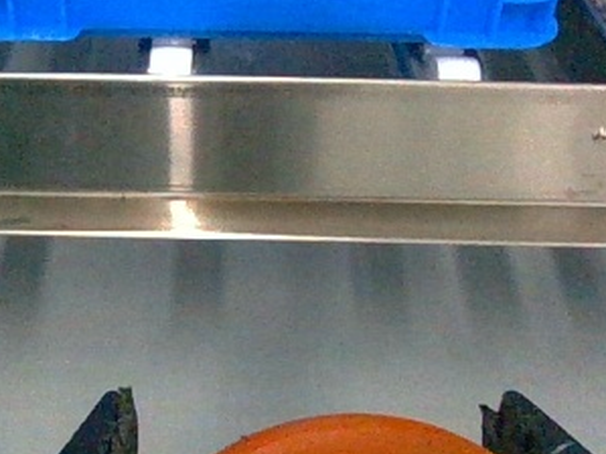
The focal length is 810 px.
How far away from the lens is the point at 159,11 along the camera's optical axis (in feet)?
1.291

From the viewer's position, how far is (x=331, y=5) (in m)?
0.399

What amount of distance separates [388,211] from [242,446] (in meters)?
0.325

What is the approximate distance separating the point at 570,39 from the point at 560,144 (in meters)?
0.107

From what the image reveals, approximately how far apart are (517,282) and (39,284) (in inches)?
17.79

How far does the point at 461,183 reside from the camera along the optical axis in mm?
392

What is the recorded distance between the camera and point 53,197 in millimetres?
373

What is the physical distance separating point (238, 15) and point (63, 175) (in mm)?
116

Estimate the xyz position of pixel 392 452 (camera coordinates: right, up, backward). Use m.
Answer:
(0.008, -0.021, -0.076)

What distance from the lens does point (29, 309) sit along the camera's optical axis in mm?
724

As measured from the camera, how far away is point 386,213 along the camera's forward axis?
39.8 centimetres

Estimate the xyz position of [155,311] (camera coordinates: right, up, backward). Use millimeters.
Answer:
(-138, -78, -741)

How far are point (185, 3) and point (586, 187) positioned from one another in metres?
0.209

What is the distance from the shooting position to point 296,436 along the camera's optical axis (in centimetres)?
7.6

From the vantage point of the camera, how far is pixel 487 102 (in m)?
0.367

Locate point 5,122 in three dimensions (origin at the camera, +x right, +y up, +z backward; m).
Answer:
(-0.134, 0.047, -0.350)

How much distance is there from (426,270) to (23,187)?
0.505 m

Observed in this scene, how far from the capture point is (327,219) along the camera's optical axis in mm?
397
